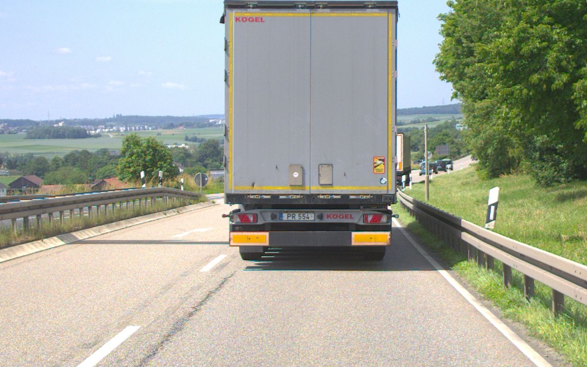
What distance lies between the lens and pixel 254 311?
53.3 feet

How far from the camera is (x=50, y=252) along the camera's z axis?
27.5m

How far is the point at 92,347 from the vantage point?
13106 millimetres

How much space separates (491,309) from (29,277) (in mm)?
7644

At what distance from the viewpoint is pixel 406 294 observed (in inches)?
727

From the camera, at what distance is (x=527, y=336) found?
552 inches

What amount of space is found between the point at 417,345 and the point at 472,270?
876cm

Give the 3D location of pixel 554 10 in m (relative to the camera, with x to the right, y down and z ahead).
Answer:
(7.91, -5.19, 45.43)

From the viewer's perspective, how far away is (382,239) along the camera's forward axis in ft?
70.8

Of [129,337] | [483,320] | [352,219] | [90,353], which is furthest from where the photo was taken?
[352,219]

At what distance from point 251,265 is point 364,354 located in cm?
1128

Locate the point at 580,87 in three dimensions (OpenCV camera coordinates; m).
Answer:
(8.61, -2.86, 45.11)

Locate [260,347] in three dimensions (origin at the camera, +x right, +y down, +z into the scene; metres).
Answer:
(-0.28, 1.40, 12.91)

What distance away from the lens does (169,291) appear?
18.9 metres

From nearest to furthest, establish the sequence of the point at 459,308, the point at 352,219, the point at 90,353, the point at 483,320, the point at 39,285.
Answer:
the point at 90,353
the point at 483,320
the point at 459,308
the point at 39,285
the point at 352,219

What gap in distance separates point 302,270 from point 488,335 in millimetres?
8815

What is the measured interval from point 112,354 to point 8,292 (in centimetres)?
654

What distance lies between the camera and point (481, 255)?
74.2 feet

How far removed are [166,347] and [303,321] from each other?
2.44 m

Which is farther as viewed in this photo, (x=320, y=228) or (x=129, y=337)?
(x=320, y=228)

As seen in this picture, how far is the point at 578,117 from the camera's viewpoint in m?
45.4

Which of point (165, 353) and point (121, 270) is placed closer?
point (165, 353)

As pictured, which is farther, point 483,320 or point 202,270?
point 202,270
